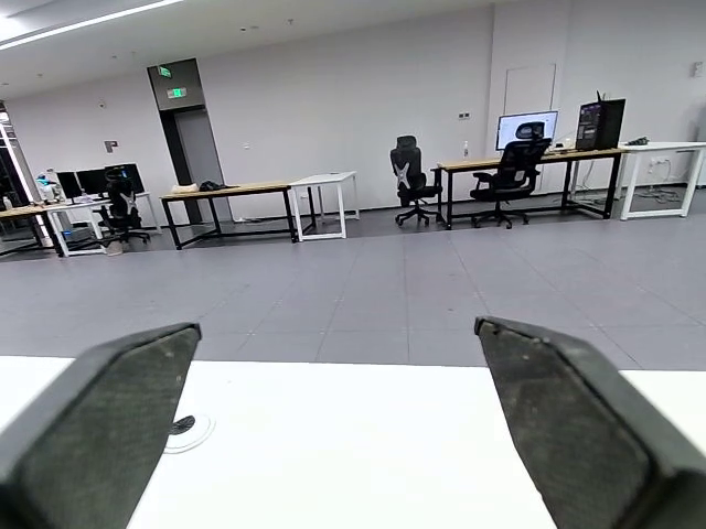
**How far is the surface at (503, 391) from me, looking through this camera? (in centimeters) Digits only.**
8.6

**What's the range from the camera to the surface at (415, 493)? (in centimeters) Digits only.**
26.0

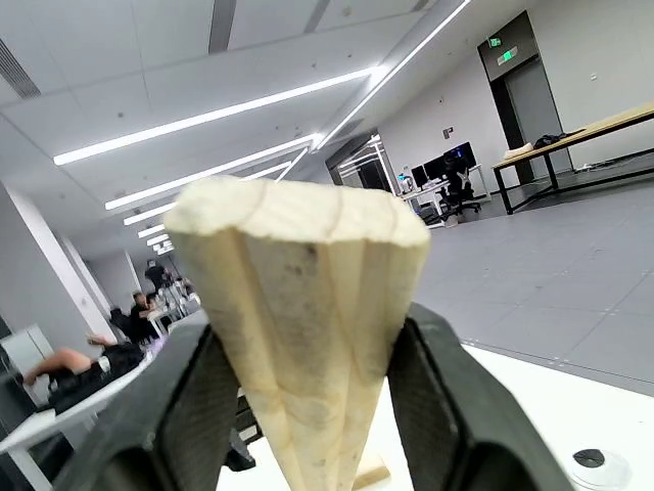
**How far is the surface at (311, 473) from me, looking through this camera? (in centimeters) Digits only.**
11.0

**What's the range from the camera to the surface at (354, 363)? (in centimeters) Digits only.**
7.8

